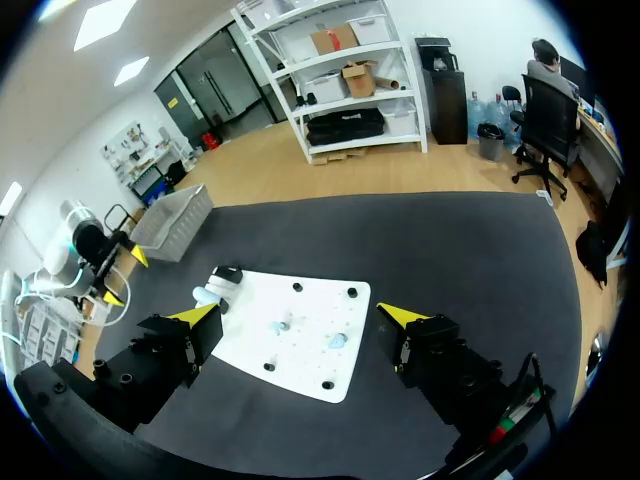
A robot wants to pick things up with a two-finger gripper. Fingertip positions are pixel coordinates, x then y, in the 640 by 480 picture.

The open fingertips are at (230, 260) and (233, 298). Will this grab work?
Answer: No

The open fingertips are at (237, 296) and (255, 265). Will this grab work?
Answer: No

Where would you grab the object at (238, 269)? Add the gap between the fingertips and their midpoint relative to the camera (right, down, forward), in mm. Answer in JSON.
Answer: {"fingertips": [[224, 292], [240, 262]], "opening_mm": 63, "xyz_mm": [-131, 78, 357]}

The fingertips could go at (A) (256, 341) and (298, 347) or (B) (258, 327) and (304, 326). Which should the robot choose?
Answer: B

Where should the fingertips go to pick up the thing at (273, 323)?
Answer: [[259, 322], [304, 331]]

